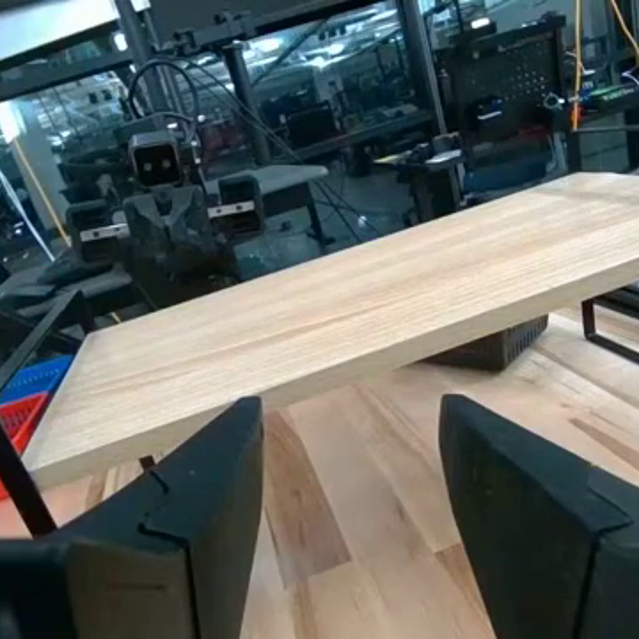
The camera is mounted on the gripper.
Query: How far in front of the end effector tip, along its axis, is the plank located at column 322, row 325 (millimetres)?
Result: Roughly 186 mm
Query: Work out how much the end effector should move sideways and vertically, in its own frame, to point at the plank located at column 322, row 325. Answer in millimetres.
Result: 3 mm left, then 52 mm down
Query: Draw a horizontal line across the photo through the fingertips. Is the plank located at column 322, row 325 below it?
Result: No
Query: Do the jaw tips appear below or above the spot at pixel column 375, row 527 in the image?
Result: Above
